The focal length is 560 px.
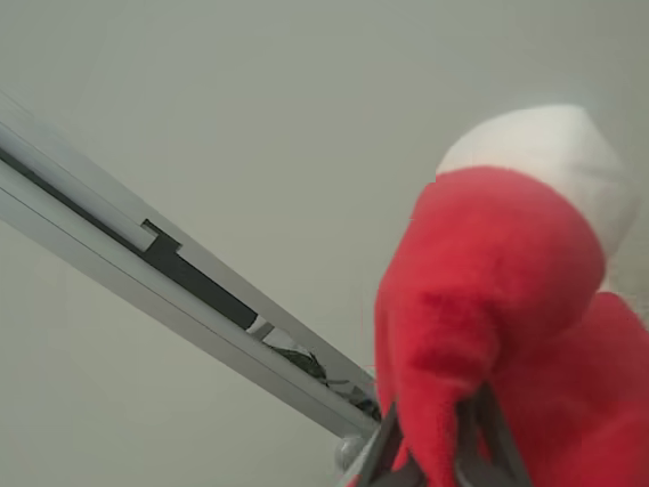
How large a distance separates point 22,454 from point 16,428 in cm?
2.2

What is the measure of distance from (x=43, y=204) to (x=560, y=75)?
505 millimetres

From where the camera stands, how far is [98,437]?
49.2 centimetres

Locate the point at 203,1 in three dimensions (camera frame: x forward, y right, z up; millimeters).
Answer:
(508, -91, 187)

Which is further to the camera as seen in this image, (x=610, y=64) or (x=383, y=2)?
(x=610, y=64)

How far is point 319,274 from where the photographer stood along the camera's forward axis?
0.547m

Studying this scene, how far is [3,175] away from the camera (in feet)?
1.559

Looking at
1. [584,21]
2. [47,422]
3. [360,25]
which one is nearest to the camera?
[47,422]

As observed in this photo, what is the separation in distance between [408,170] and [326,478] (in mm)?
320

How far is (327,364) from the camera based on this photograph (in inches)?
21.77

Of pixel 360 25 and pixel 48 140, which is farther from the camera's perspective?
pixel 360 25

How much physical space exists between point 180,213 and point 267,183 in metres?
0.077

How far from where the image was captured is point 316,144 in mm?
540

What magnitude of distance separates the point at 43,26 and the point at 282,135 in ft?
0.595

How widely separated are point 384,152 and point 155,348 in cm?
27.2

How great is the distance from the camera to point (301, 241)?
0.540 metres

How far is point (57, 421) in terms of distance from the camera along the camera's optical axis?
1.586 feet

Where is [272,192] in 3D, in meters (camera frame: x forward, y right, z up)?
(0.531, -0.044, 0.043)

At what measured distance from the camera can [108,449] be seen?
49.4cm

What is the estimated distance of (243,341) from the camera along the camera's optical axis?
1.730ft

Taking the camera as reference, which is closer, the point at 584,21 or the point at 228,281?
the point at 228,281

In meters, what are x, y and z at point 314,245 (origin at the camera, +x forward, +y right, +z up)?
(0.543, -0.009, -0.003)

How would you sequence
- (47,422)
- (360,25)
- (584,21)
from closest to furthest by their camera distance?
(47,422) → (360,25) → (584,21)
